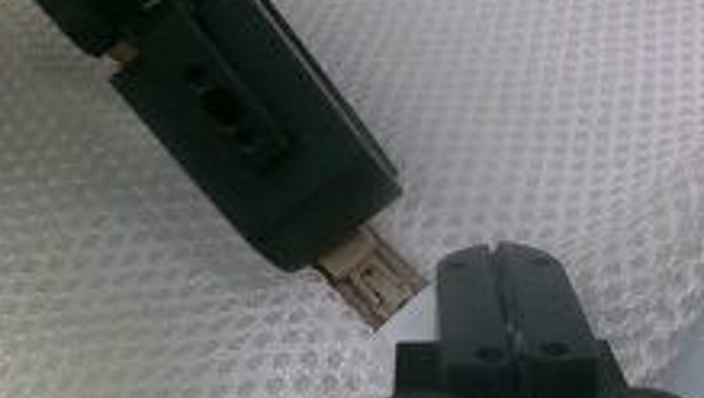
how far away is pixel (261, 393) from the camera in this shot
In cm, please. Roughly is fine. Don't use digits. ten centimetres
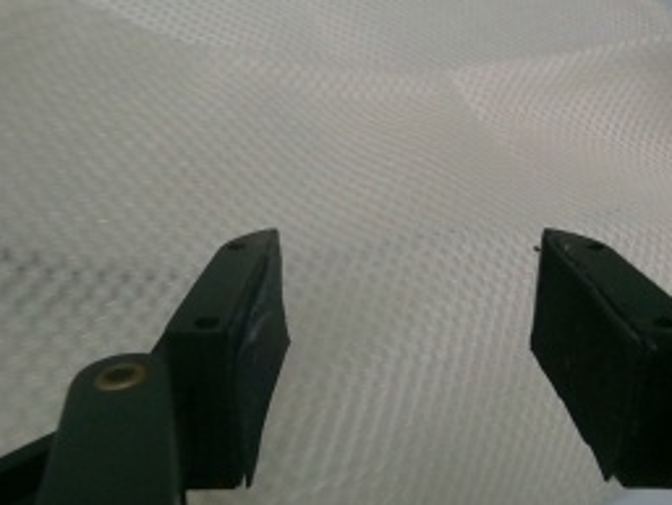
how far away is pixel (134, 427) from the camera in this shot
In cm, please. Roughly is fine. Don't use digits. six centimetres
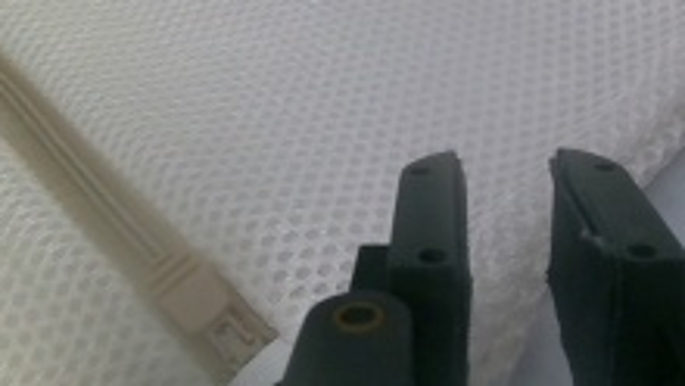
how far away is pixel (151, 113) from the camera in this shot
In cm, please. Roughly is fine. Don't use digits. seventeen centimetres
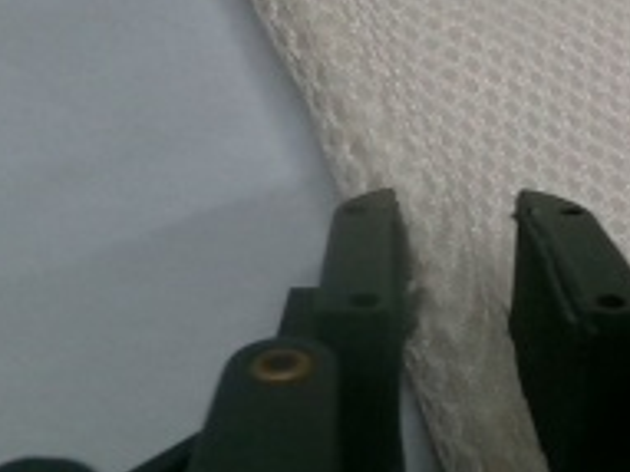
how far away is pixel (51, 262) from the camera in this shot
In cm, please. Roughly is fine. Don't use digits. eleven centimetres
